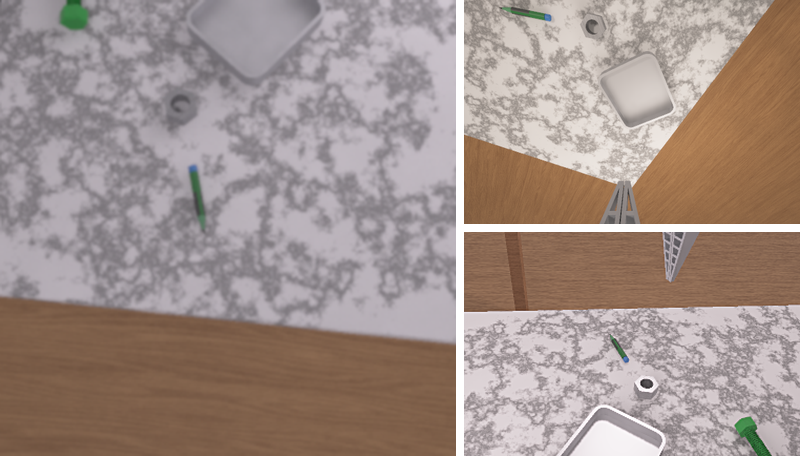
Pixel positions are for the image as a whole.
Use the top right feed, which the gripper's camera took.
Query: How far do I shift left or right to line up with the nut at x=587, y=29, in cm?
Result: left by 8.5 cm
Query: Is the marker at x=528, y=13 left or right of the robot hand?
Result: left
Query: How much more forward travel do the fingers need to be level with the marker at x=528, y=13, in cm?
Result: 28.0 cm
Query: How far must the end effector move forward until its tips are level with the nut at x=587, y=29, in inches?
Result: 11.0 in
